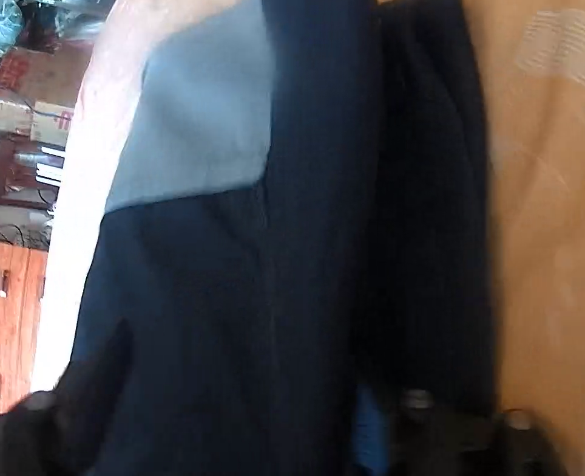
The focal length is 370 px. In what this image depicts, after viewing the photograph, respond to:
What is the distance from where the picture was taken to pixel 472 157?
9.0 centimetres

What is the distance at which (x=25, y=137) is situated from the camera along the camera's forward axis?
1.69 metres

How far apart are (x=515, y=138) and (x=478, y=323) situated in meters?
0.04

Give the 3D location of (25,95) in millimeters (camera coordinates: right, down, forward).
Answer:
(-1349, -760, 1499)

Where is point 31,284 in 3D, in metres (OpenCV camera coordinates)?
(-1.115, 0.206, 1.345)

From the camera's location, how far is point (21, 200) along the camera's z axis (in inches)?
65.99

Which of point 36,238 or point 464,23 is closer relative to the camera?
point 464,23

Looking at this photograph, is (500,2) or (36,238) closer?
(500,2)

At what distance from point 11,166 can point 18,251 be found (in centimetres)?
66.8

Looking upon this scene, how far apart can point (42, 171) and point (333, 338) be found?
2.17 meters

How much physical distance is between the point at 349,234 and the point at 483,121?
0.05 metres

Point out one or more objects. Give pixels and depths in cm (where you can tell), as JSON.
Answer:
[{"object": "orange bedspread", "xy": [564, 152]}, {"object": "wooden dresser", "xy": [7, 310], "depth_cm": 124.8}, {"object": "navy garment", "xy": [231, 287]}, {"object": "grey panel", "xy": [206, 110]}]

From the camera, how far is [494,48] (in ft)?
0.28

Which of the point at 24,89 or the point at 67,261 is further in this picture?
the point at 24,89

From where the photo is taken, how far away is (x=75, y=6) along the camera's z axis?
1.82m

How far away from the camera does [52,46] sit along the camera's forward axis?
1.68m

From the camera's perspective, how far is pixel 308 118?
0.343 ft

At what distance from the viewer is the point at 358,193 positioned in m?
0.10
